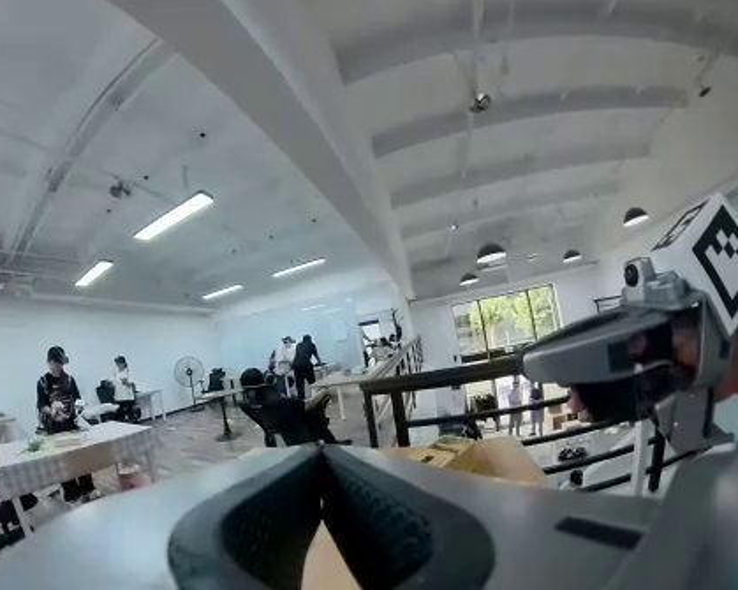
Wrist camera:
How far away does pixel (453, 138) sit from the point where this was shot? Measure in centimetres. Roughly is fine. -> around 379 centimetres
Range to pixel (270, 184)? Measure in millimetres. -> around 3877 millimetres
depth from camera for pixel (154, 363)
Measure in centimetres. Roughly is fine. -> around 506 centimetres
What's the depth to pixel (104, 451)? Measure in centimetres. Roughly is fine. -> around 115 centimetres
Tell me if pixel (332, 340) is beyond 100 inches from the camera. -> yep
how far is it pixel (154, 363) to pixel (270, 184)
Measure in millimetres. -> around 5214 millimetres
